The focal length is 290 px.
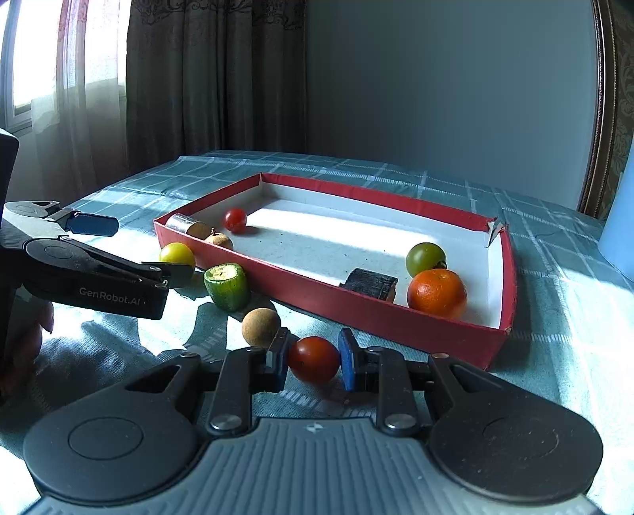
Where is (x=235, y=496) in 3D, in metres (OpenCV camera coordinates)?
(-0.013, 0.038, 0.037)

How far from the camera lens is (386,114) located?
1.069 m

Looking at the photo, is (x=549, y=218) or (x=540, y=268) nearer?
(x=540, y=268)

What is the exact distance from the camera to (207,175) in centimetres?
51.7

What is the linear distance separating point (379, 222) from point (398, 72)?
0.972 metres

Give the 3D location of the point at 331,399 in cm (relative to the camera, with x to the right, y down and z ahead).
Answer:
(0.9, 7.1, 14.5)

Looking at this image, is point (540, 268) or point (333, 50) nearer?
point (540, 268)

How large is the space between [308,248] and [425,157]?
0.972 m

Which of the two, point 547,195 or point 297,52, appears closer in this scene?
point 547,195

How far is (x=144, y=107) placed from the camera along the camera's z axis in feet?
2.522

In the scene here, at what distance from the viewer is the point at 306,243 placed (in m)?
0.295

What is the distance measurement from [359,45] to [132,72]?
886 millimetres

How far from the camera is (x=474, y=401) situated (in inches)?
2.27

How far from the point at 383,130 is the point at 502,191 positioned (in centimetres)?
72.3

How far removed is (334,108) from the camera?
1.194m

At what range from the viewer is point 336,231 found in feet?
1.037

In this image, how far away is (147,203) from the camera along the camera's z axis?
399 mm

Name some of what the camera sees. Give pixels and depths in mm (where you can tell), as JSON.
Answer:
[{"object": "red tray", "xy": [399, 325], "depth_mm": 172}, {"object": "curtained window", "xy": [47, 79]}]
